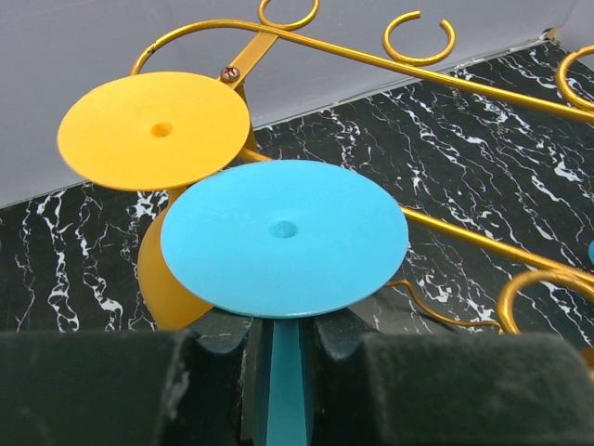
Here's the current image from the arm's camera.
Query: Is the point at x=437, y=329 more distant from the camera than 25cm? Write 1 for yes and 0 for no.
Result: 1
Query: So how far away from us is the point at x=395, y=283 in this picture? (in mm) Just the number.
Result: 462
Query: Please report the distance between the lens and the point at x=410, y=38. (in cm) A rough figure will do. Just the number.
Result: 65
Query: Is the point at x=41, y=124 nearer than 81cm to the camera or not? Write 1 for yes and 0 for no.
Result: 1
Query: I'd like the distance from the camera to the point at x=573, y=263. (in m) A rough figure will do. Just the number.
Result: 0.47
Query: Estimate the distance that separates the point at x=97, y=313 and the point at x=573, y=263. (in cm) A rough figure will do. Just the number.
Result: 62
